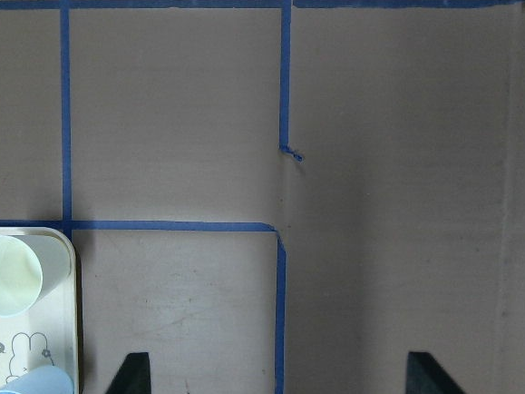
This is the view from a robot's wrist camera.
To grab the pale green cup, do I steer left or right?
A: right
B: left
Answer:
B
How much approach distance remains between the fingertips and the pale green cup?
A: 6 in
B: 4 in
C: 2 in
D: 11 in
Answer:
D
